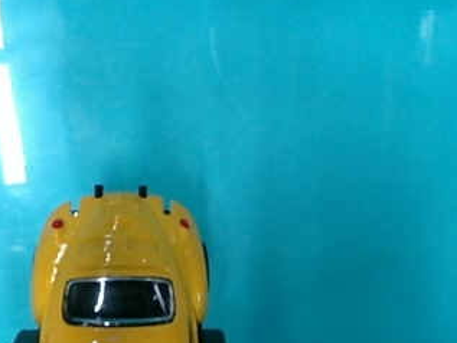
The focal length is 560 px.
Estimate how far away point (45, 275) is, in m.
0.15
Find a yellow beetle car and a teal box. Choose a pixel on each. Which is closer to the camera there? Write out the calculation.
Yellow beetle car: pixel (118, 275), depth ≈ 13.5 cm
Teal box: pixel (84, 12), depth ≈ 20.2 cm
Depths: 13.5 < 20.2
Answer: yellow beetle car
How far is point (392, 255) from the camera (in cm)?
22.4
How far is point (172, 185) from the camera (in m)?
0.21
